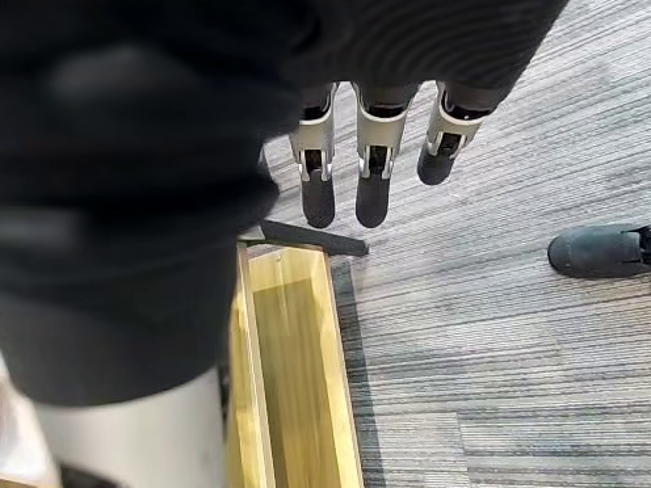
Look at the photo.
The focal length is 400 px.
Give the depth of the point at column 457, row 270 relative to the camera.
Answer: Close to 58.3 cm.
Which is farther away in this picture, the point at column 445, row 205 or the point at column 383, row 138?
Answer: Probably the point at column 445, row 205.
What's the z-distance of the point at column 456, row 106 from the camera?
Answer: I'd say 10.7 cm.
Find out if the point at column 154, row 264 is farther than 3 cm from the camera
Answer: Yes
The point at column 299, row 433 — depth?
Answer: 59.8 cm or so.
